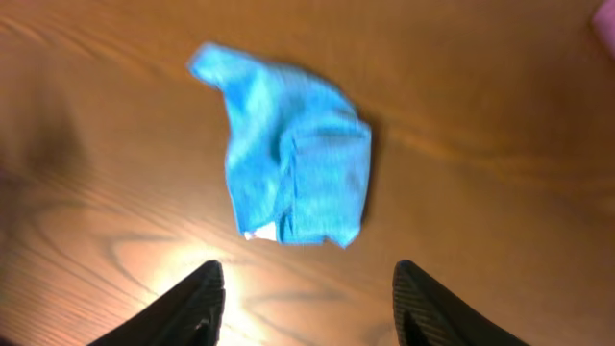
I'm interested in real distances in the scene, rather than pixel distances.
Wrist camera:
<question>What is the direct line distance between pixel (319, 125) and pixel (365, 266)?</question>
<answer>16.7 centimetres</answer>
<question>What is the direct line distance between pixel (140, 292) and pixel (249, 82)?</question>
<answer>28.2 centimetres</answer>
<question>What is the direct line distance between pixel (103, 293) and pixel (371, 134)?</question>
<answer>37.4 centimetres</answer>
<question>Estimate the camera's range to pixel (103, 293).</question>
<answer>37.4 centimetres</answer>
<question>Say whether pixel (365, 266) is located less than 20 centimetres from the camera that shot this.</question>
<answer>nope</answer>
